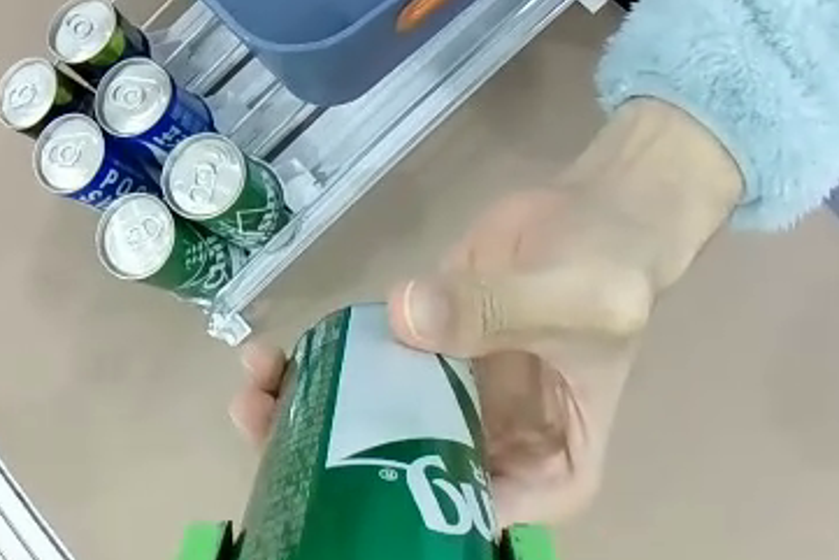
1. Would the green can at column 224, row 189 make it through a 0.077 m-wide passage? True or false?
true
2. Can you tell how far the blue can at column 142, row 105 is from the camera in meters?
0.49 m
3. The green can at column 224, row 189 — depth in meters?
0.47 m
